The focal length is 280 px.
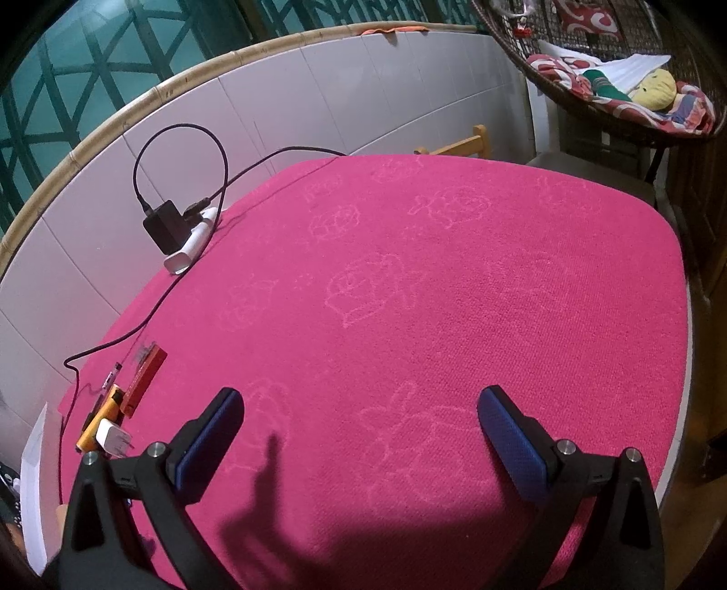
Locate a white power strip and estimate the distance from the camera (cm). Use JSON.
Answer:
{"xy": [193, 243], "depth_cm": 34.1}

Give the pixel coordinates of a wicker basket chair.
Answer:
(614, 82)

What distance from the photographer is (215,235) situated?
38.0cm

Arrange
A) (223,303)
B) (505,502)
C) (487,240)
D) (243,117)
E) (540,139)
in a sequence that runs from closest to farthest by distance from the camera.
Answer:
(505,502) < (487,240) < (223,303) < (243,117) < (540,139)

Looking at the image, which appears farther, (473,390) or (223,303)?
(223,303)

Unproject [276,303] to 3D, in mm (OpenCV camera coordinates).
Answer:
(-66, -2, 214)

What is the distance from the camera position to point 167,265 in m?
0.34

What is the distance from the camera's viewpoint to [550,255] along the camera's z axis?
0.497 feet

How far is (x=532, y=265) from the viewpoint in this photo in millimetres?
153

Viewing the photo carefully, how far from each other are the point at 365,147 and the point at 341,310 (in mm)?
587

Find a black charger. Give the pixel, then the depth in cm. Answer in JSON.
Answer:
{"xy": [166, 227], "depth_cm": 29.8}

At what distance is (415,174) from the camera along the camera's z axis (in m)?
0.28

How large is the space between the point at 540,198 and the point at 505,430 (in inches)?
7.91

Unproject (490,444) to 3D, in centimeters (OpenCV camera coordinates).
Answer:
(5.6, 6.0, 10.1)

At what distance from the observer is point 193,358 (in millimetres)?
208

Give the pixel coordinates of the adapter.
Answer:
(112, 438)

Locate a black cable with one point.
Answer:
(138, 328)

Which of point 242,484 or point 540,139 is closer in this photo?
point 242,484

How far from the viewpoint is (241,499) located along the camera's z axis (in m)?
0.12

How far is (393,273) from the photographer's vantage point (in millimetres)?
190

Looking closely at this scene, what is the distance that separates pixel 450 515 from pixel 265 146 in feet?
1.91

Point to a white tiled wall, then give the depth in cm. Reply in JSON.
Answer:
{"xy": [318, 105], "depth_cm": 48.7}

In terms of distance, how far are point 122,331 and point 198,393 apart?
0.929 ft
